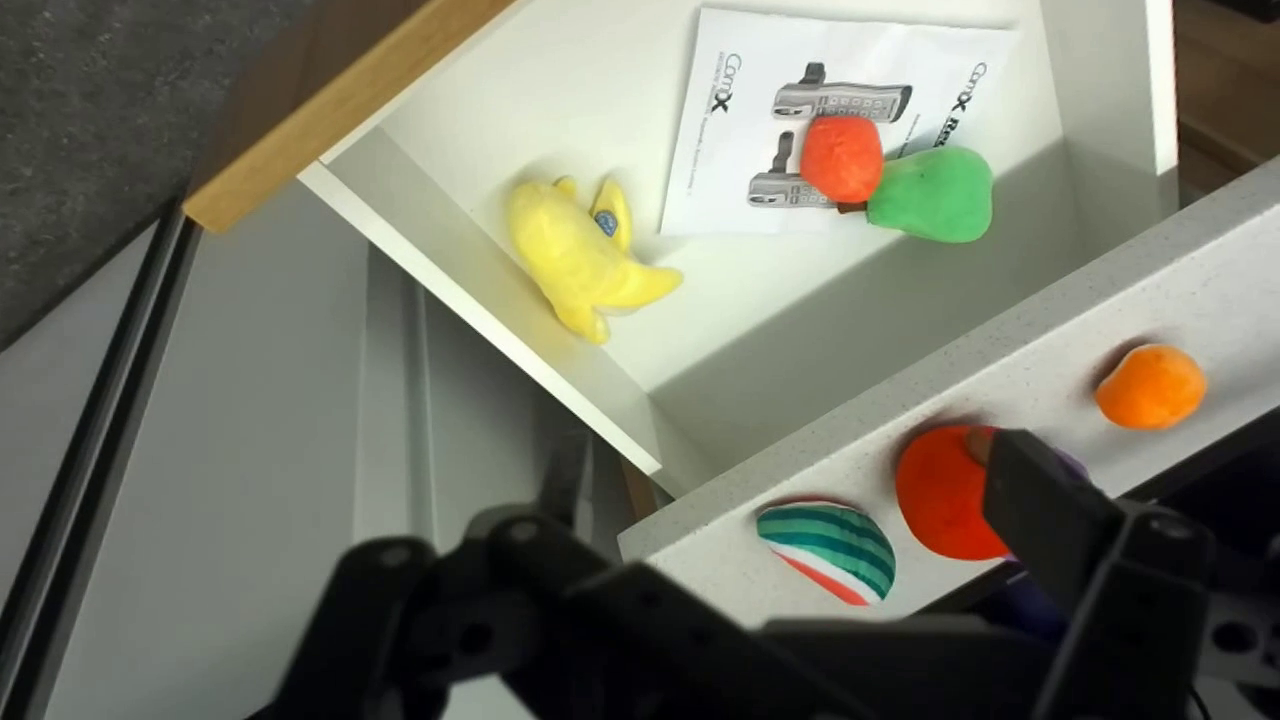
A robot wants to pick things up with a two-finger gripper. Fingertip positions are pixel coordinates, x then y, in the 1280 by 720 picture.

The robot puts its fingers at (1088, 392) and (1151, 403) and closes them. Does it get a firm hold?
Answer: Yes

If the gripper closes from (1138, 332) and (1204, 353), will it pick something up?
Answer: No

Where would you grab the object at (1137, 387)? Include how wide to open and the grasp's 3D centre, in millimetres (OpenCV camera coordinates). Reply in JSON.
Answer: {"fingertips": [[1078, 414], [1203, 351]], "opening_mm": 83, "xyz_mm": [309, 14, 456]}

